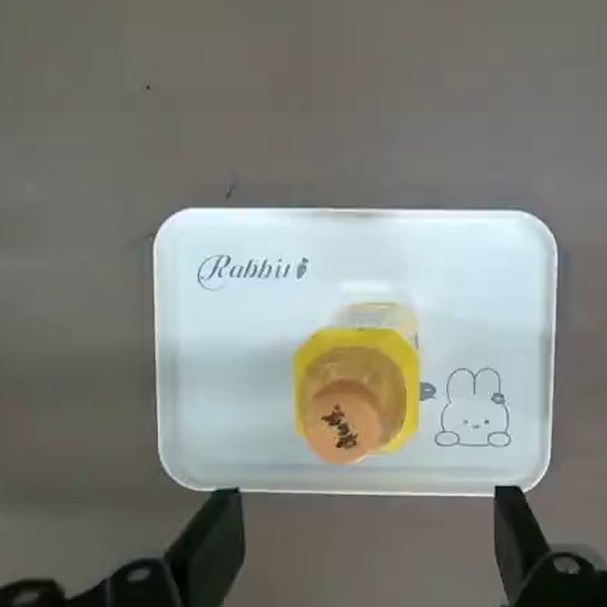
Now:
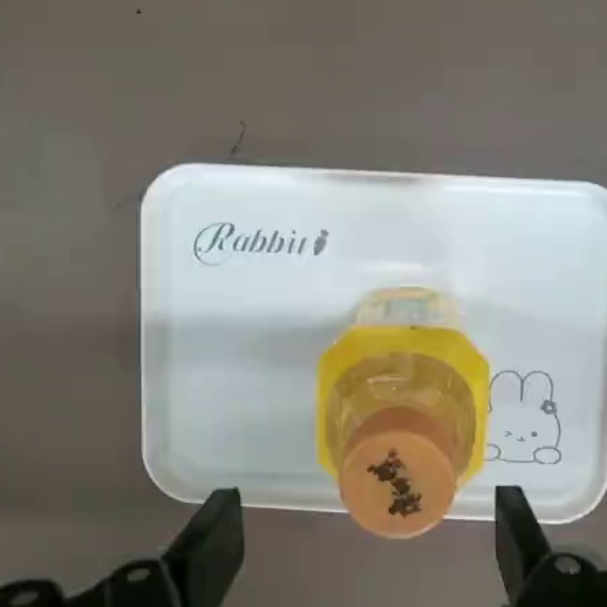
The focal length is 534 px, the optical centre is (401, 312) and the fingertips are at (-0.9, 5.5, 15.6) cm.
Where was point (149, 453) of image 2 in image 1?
[163, 450]
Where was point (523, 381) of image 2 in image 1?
[475, 377]
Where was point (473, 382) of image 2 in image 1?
[404, 368]
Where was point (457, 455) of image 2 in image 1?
[389, 416]
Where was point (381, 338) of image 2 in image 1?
[336, 337]
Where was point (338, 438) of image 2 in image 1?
[307, 410]
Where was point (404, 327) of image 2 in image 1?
[354, 328]
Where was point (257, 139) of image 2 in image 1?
[248, 184]
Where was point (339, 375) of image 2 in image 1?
[306, 366]
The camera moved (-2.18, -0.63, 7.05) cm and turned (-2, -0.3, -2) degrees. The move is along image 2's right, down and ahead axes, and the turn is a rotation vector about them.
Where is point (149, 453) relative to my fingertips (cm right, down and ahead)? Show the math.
In image 1: (163, 450)
Lens distortion: small
With the camera's turn undone = (163, 450) rotated by (2, 0.3, 2) degrees = (164, 422)
Parallax in y = 422 - 453 = -31 px
Pixels from centre = 422 - 312 = 110 px
Depth = (focal length * move down - pixels from centre * move ahead) / parallax = (534 * (-0.63) - 110 * 7.05) / (-31) = (-336.42 - 775.5) / (-31) = -1111.92 / (-31) = 35.9 cm
Right of the camera ~ -17.1 cm
Down from the camera ~ 9.6 cm
From the fingertips = (right, down, depth) - fingertips = (-17.1, 9.6, 35.9) - (-0.9, 5.5, 15.6) = (-16.2, 4.1, 20.3) cm
If I closed now, would that point be between the fingertips? no
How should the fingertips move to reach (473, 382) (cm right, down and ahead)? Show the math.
In image 1: (404, 368)
Lens distortion: small
With the camera's turn undone = (404, 368) rotated by (2, 0.3, 2) degrees = (405, 349)
Parallax in x = 405 - 473 = -68 px
Pixels from centre = 405 - 401 = 4 px
Depth = (focal length * move right - pixels from centre * move ahead) / parallax = (534 * (-2.18) - 4 * 7.05) / (-68) = (-1164.12 - 28.2) / (-68) = -1192.32 / (-68) = 17.5 cm
Right of the camera = (x - centre x) * depth / focal length = (473 - 401) * 17.5 / 534 = 2.4 cm
Down from the camera = (y - centre y) * depth / focal length = (382 - 312) * 17.5 / 534 = 2.3 cm
From the fingertips = (right, down, depth) - fingertips = (2.4, 2.3, 17.5) - (-0.9, 5.5, 15.6) = (3.3, -3.2, 1.9) cm
If I closed now, would that point be between the fingertips? no
